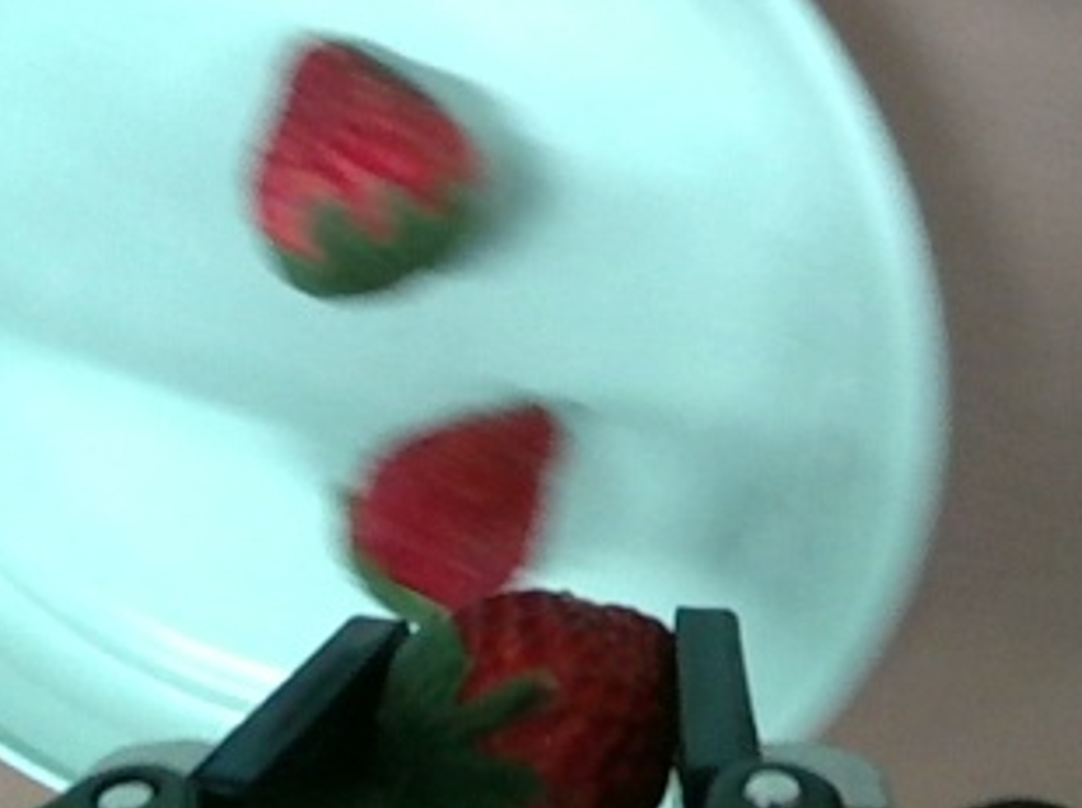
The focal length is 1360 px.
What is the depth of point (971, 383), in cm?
20.0
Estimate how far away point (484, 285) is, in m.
0.206
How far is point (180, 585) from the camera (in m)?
0.240
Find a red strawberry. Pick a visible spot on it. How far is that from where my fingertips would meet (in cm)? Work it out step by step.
Where the fingertips would meet: pixel (528, 734), depth: about 16.4 cm
Red strawberry: pixel (365, 180), depth: about 17.6 cm
Ahead = object depth - fingertip depth = 17.6 - 16.4 = 1.2 cm
Right of the fingertips: about -2.2 cm
Down from the fingertips: about -6.8 cm
Straight-line distance = sqrt(ahead^2 + right^2 + down^2) = sqrt(1.2^2 + (-2.2)^2 + (-6.8)^2) = 7.2 cm
